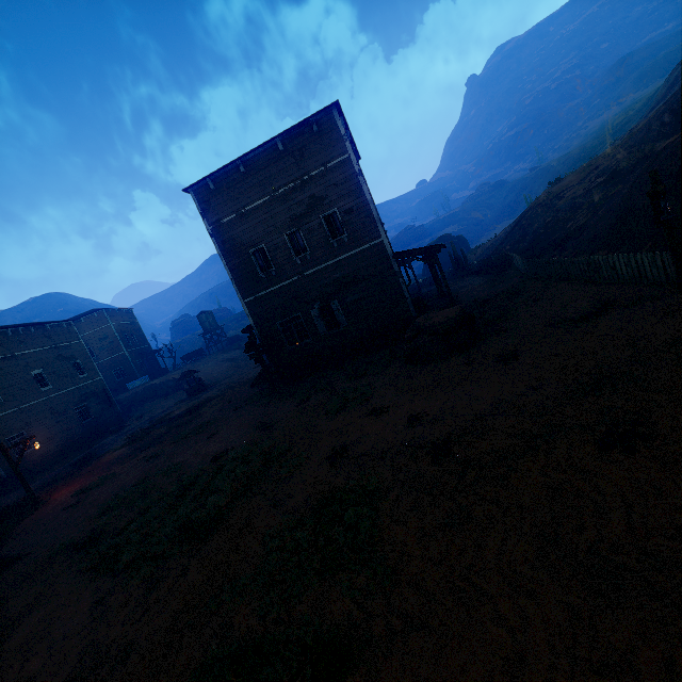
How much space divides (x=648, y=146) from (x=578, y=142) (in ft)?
232

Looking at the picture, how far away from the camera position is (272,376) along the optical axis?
2175 cm

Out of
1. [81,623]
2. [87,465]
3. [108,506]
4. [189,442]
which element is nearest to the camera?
[81,623]

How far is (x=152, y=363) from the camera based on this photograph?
51.7m

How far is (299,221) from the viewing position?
16.4 meters

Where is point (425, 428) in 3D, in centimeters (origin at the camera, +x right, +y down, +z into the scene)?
(189, 196, 762)

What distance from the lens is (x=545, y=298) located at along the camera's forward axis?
1366 centimetres

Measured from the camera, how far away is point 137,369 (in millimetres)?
46469

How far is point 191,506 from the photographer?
8734mm

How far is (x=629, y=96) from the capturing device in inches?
2842

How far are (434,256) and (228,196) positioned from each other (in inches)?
408

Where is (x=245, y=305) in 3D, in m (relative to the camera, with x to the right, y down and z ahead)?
(-4.99, -1.87, 17.84)

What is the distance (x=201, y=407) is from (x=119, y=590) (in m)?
17.3

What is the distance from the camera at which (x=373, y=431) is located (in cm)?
860

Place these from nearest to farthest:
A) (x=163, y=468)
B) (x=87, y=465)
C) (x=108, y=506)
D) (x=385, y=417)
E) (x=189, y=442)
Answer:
(x=385, y=417) < (x=108, y=506) < (x=163, y=468) < (x=189, y=442) < (x=87, y=465)

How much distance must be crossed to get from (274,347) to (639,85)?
100m

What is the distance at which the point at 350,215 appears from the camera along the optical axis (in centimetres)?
1597

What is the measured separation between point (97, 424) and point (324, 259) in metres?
28.5

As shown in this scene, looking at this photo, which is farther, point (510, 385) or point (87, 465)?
point (87, 465)

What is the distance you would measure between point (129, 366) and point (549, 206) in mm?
50368

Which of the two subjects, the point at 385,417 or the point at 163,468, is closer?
the point at 385,417

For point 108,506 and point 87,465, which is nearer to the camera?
point 108,506

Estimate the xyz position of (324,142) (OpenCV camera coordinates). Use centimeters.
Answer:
(-75, -901, 1545)
